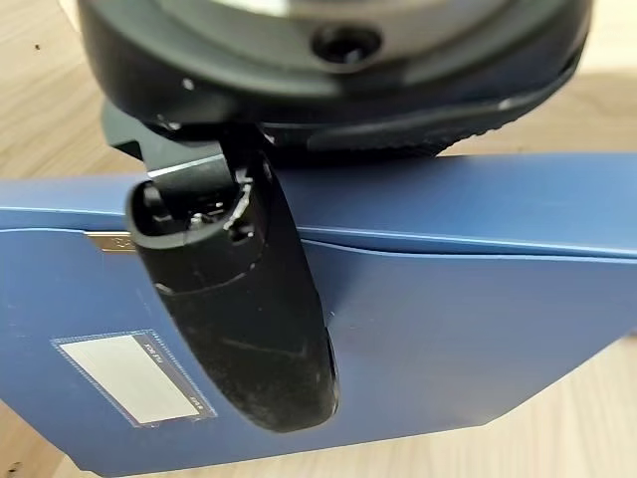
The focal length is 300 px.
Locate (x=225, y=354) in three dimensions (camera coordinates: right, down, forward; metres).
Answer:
(-0.022, 0.026, 0.073)

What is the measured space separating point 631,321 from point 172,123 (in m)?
0.153

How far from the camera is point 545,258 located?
0.274 ft

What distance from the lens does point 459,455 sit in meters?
0.216

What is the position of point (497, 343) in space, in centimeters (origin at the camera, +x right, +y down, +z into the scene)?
(7.3, 3.8, 12.1)

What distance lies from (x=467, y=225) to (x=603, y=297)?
5.3 centimetres

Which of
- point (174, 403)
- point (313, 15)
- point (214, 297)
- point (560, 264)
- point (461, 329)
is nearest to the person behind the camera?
point (313, 15)

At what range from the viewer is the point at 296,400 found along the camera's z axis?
88 mm

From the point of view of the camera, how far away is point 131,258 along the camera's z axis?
0.097 metres

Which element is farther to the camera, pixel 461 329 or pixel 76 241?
pixel 461 329

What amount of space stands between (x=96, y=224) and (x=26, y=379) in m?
0.120

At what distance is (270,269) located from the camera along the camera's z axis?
0.064m

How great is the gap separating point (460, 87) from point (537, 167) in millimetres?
72

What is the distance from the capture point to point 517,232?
3.27 inches

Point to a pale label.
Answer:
(128,376)

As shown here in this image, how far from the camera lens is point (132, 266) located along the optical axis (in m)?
0.100

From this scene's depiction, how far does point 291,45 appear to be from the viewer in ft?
0.145

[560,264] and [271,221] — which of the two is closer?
[271,221]
